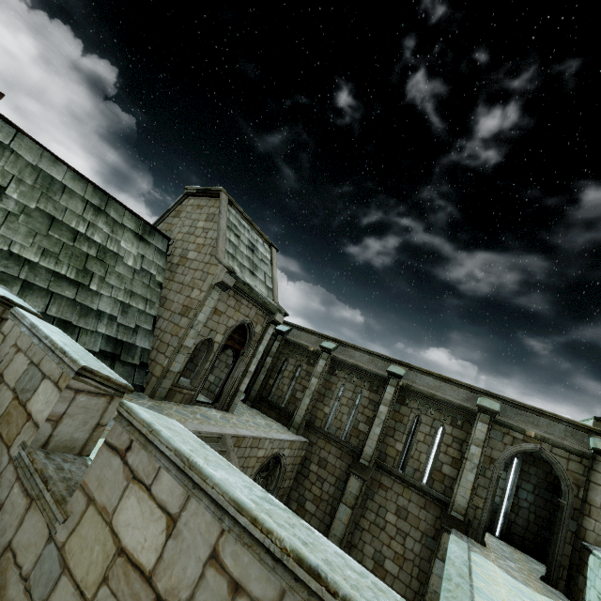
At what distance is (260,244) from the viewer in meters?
14.9

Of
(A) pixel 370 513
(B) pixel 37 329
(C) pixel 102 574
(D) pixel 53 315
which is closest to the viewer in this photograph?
(C) pixel 102 574

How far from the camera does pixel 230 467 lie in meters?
2.39

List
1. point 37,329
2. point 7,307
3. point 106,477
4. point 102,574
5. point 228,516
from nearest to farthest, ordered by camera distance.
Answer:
1. point 228,516
2. point 102,574
3. point 106,477
4. point 37,329
5. point 7,307

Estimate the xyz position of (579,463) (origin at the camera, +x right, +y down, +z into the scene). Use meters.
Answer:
(9.58, 5.59, 10.30)

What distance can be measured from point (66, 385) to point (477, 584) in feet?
31.4

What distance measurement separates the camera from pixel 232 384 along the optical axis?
498 inches

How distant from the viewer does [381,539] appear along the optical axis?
39.2 feet

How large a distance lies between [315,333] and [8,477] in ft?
48.0

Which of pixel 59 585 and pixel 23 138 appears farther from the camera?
pixel 23 138

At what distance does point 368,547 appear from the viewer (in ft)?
39.4

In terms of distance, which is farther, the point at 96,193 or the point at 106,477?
the point at 96,193

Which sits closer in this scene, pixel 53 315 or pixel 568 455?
pixel 53 315

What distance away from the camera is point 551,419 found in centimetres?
1113

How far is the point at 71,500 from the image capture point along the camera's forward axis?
7.55ft

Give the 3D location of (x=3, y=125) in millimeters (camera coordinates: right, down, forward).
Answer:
(-8129, -4790, 8219)

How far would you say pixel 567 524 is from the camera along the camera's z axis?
32.1ft

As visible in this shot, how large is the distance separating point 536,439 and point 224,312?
12459 millimetres

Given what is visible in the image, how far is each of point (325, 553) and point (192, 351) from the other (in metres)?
9.75

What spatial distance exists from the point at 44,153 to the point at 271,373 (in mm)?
13376

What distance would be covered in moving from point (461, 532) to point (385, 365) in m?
6.62

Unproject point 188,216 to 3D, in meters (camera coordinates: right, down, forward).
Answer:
(-4.92, -3.69, 13.19)

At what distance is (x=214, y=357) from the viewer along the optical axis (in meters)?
11.4
